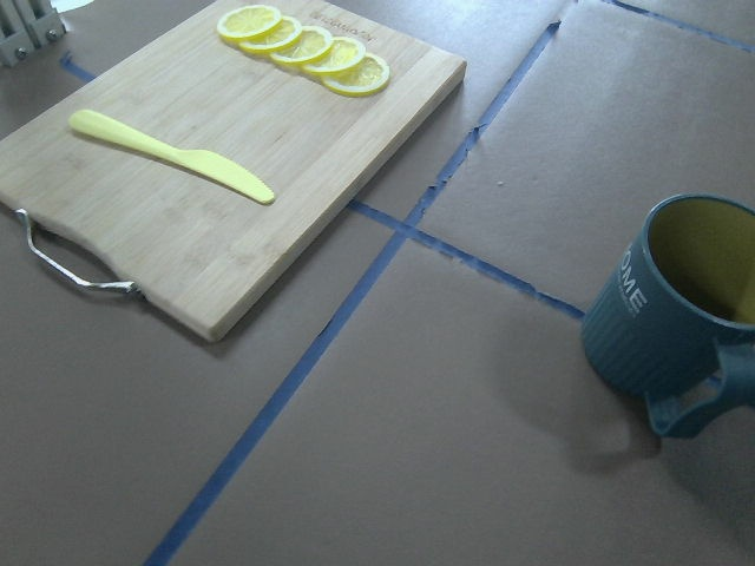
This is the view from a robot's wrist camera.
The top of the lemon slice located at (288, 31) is 25 mm above the table.
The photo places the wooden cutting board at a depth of 358 mm.
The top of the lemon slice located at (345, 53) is 25 mm above the table.
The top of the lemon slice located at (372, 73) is 19 mm above the table.
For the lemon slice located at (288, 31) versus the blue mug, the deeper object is the lemon slice.
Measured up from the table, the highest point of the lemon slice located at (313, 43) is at 25 mm.
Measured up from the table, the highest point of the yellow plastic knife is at 22 mm.
